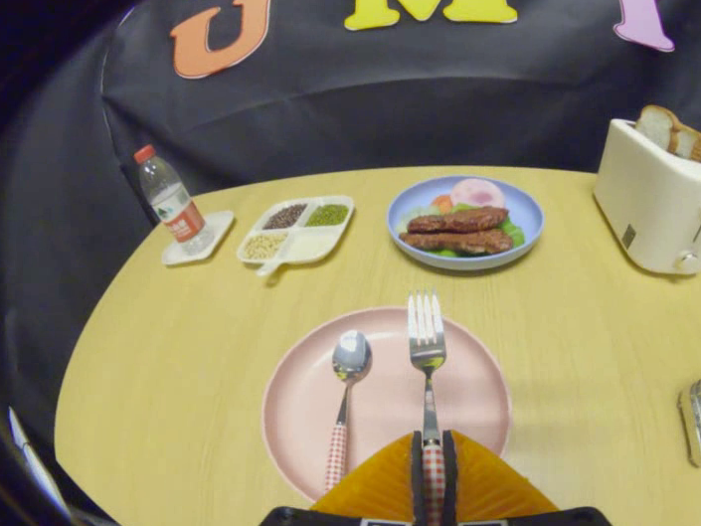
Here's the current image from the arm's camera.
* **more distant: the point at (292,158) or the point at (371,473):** The point at (292,158)
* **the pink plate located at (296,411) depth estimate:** 0.249 m
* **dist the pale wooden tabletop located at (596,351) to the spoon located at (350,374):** 0.233 m
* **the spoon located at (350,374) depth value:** 0.267 m
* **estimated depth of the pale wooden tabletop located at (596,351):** 0.223 m
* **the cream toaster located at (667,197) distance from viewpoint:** 0.202 m
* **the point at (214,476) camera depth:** 0.219 m
